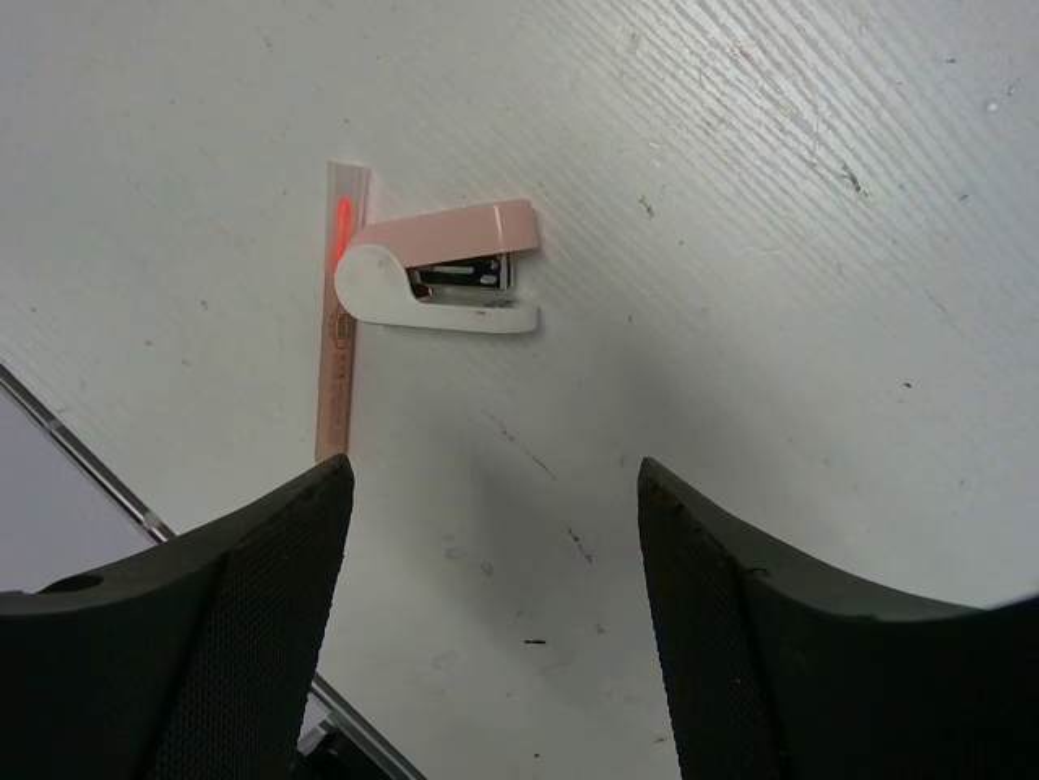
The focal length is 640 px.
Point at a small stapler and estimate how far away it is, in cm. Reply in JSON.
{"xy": [431, 268], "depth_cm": 20.8}
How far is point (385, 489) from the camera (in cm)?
25.9
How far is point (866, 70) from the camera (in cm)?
18.2
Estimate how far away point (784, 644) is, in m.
0.067
